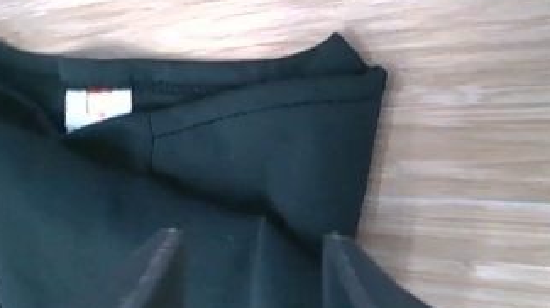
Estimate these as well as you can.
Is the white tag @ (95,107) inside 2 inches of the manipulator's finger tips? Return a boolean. false
